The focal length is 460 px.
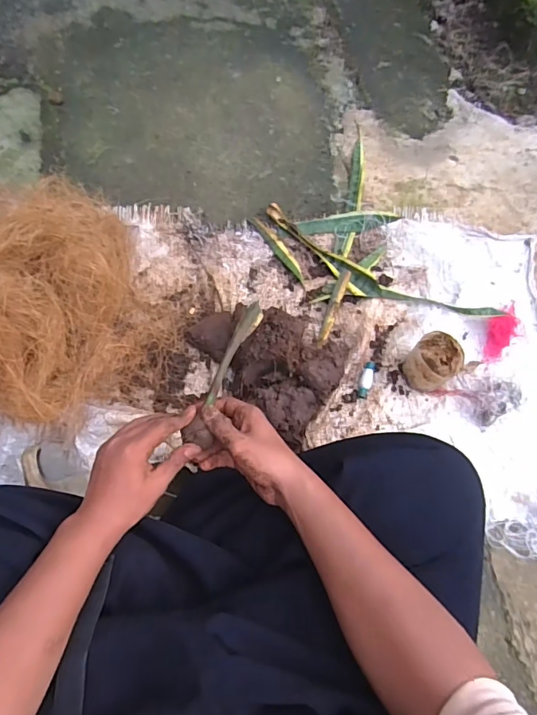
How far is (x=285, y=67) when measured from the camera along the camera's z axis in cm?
92.8

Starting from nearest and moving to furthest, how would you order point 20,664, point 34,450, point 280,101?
point 20,664 → point 34,450 → point 280,101

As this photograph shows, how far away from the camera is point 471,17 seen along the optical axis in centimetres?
97.9

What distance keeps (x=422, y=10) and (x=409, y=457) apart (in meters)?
1.009

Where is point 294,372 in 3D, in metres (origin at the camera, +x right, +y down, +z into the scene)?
(0.037, 0.021, 0.645)

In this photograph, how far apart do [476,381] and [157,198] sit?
0.622m

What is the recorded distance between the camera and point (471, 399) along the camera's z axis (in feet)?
2.320

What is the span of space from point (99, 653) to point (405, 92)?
104.3 cm

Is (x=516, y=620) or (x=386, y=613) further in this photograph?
(x=516, y=620)

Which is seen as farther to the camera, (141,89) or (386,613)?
(141,89)

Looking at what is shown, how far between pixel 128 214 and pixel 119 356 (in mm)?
298

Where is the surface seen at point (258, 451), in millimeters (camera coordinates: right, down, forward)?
(-10, 95, 461)

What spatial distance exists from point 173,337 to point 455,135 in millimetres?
680

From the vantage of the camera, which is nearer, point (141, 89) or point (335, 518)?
point (335, 518)

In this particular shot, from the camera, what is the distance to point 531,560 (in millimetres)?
660

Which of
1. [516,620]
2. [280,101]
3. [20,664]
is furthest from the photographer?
[280,101]

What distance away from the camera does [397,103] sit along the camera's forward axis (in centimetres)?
91.3

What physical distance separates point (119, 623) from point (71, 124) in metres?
0.853

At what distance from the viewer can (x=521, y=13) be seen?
921 mm

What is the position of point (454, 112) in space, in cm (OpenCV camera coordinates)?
(37.5, -49.4, 91.8)

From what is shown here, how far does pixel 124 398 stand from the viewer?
26.75 inches

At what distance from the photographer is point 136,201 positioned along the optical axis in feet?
2.638

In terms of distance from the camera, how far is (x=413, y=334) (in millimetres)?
741
